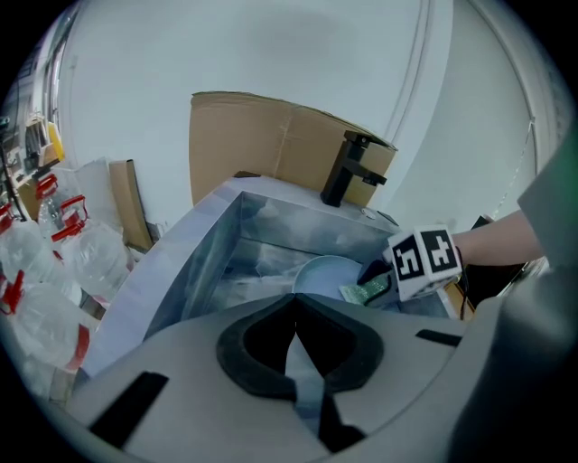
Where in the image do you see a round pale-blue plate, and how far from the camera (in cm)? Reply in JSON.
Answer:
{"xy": [324, 270], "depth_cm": 30.8}

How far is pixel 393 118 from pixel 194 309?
60.0 cm

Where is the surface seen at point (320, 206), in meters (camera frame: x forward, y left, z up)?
(0.300, -0.068, 0.052)

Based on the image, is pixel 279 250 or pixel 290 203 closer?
pixel 290 203

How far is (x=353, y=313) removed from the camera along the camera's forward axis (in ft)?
0.23

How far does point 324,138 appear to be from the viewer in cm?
30.7

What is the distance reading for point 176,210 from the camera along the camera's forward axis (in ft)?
1.52

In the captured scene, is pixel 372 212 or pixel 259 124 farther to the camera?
pixel 372 212

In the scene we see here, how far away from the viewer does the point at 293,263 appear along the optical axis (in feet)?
1.04

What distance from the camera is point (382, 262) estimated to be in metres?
0.22

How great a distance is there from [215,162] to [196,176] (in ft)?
0.30

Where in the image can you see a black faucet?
[348,172]

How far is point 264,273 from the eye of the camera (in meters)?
0.27

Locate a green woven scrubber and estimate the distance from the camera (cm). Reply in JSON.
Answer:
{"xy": [360, 293], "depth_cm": 26.7}

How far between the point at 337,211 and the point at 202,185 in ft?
1.38

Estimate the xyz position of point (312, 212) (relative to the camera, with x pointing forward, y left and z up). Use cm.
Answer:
(28.9, -4.8, 3.6)

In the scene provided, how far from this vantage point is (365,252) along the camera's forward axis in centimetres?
35.5

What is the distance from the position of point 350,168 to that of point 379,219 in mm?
216

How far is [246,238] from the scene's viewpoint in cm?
33.5
